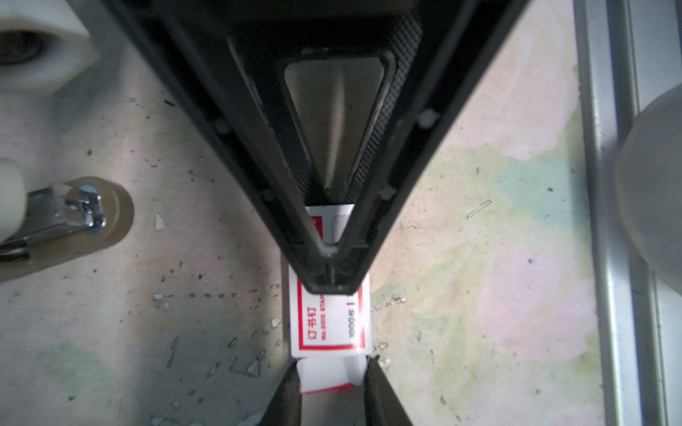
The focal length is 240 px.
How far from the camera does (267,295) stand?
0.102 m

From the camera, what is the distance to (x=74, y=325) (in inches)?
4.04

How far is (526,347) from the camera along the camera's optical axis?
3.87 inches

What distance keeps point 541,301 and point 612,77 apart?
0.317 ft

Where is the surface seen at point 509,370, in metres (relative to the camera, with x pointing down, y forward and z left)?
(0.053, 0.098, -0.072)

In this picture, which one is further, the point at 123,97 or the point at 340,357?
the point at 123,97

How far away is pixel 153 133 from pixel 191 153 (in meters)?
0.020

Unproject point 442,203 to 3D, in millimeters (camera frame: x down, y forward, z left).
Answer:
(-11, 103, -48)

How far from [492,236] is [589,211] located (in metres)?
0.042

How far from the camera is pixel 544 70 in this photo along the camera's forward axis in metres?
0.107

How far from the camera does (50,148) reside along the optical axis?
0.109m

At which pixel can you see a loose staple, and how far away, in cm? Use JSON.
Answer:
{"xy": [479, 210], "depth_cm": 10.3}

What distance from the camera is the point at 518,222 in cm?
10.2

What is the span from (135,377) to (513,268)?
165 mm

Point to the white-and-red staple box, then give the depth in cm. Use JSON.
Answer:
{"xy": [329, 320], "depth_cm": 8.7}

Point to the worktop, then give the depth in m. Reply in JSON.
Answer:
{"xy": [480, 295], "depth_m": 0.100}

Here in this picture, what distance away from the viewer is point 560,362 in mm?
98

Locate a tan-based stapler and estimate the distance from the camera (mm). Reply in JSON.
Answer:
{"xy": [84, 210], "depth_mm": 92}

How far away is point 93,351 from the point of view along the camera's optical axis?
0.102 m
